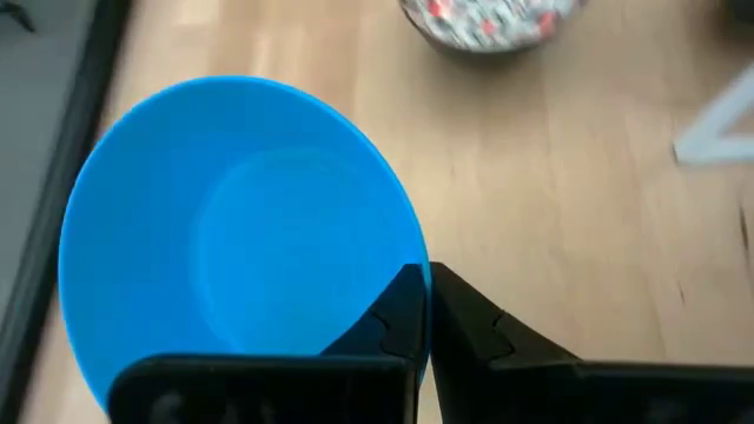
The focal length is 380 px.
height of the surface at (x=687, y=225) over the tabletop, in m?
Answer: Approx. 0.000 metres
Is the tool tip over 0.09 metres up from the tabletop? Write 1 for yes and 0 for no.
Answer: 1
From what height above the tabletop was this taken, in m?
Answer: Approx. 0.256 metres
